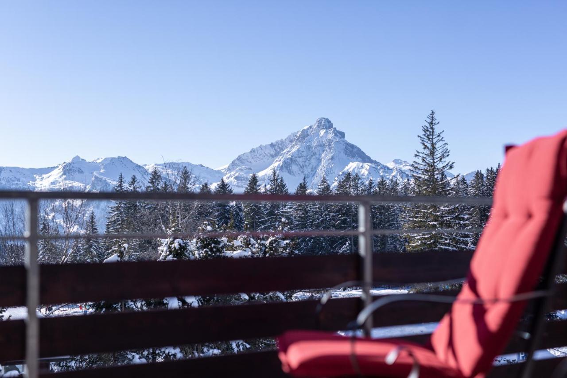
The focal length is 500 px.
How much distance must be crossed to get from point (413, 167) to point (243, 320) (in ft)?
114

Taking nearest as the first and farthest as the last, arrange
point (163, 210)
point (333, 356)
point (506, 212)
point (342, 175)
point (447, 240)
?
point (333, 356), point (506, 212), point (163, 210), point (447, 240), point (342, 175)

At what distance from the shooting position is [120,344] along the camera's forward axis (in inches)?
82.0

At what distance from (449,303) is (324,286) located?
751mm

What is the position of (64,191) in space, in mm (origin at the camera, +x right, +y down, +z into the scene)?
(-867, 9, 1975)

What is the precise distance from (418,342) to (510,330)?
3.10 ft

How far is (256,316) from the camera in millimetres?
2291

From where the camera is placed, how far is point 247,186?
138 ft

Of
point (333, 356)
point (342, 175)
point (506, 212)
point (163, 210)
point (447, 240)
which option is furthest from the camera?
point (342, 175)

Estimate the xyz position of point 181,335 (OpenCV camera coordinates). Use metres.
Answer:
(-0.44, 0.63, 2.17)

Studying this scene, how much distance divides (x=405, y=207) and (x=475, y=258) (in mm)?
32078

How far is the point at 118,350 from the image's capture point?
2.08 m

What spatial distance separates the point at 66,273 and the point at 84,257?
2115cm

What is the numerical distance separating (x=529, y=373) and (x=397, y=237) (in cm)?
2999

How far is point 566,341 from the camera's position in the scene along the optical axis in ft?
9.05

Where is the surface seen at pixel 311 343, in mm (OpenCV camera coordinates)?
(97, 535, 1730)

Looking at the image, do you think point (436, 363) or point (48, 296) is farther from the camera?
point (48, 296)

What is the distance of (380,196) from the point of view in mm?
2334

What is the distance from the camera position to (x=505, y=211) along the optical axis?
188cm

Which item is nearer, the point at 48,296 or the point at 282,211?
the point at 48,296

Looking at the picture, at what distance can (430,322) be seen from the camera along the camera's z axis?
8.31 feet

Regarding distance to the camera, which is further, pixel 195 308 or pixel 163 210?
pixel 163 210

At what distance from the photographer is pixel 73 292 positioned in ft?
6.64
